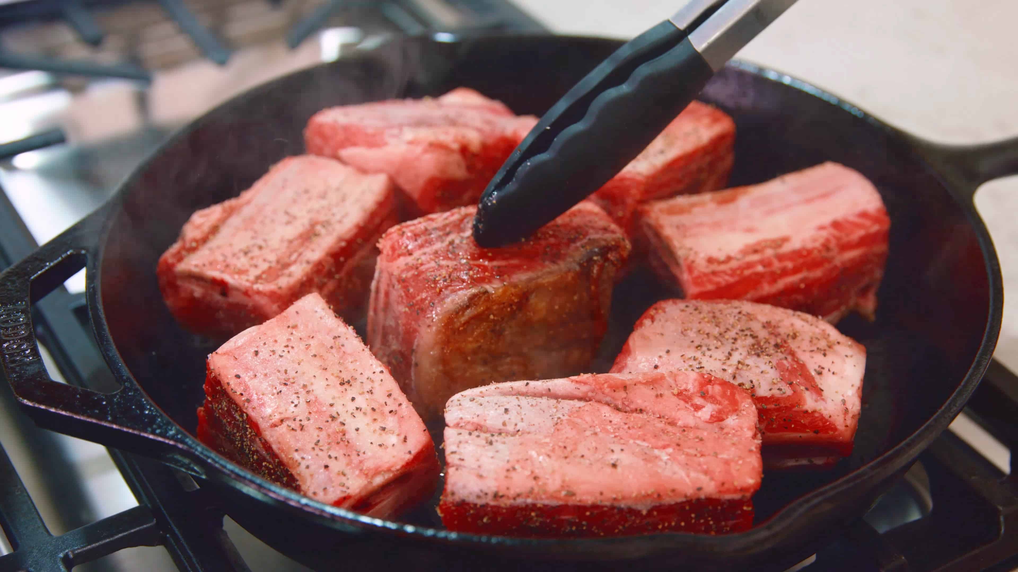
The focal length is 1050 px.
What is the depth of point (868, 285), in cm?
48.6
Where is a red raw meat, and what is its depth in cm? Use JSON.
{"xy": [601, 457], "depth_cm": 35.7}
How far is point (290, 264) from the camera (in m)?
0.45
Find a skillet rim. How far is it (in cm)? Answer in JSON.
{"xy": [577, 546], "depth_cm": 31.1}
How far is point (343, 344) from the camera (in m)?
0.40
